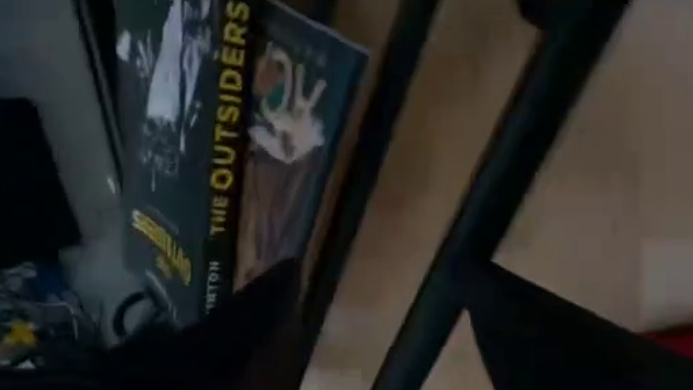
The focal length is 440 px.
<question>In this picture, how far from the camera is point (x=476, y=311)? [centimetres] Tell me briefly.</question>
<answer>Along the camera's viewing axis, point (x=476, y=311) is 10 cm out.</answer>
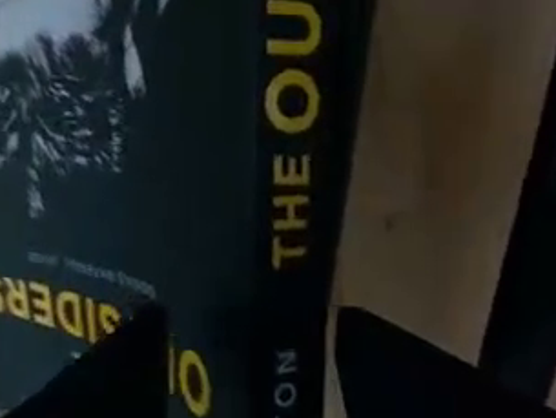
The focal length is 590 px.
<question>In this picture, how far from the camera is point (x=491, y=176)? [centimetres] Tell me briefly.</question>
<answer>Along the camera's viewing axis, point (x=491, y=176) is 15 cm out.</answer>
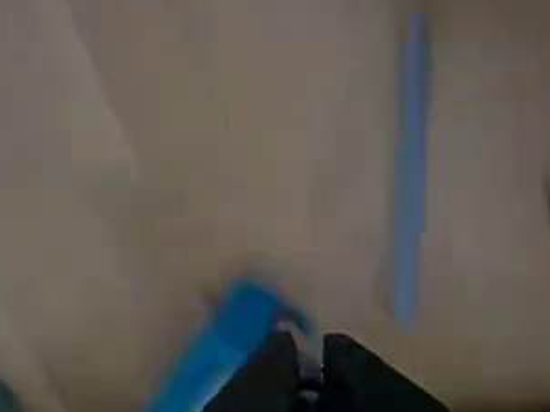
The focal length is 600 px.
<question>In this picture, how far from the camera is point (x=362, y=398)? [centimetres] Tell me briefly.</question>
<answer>Along the camera's viewing axis, point (x=362, y=398) is 8 cm out.</answer>
